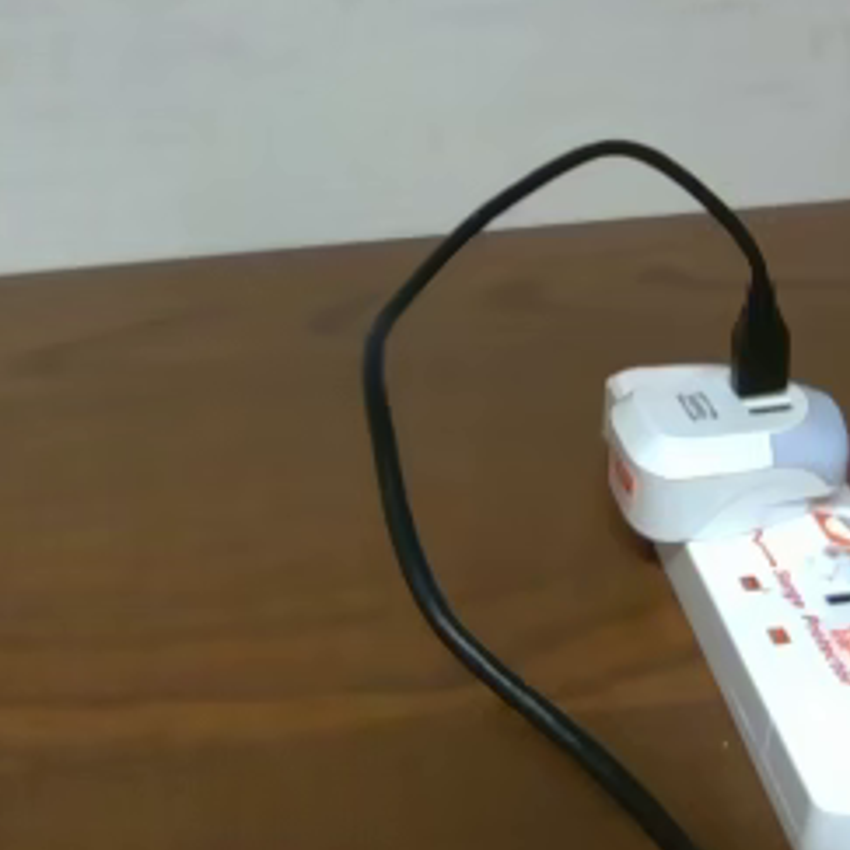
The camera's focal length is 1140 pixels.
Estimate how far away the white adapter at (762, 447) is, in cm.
34.2
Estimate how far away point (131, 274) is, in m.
0.603
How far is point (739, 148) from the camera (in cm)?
61.7
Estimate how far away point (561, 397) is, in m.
0.464
